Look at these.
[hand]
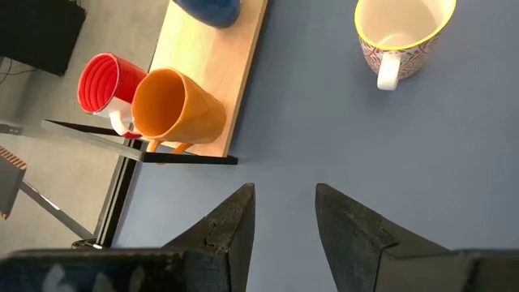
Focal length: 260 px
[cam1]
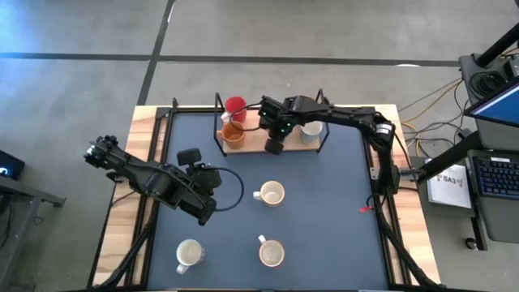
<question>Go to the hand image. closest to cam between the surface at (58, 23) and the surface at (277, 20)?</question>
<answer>surface at (277, 20)</answer>
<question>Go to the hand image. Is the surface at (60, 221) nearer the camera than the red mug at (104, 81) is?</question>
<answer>no</answer>
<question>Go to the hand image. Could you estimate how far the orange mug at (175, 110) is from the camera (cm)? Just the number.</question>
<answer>36</answer>
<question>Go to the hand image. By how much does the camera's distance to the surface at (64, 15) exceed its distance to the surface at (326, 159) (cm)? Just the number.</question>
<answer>186</answer>
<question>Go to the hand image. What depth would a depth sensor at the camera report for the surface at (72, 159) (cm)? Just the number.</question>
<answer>209</answer>
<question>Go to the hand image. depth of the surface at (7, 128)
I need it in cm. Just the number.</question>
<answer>256</answer>
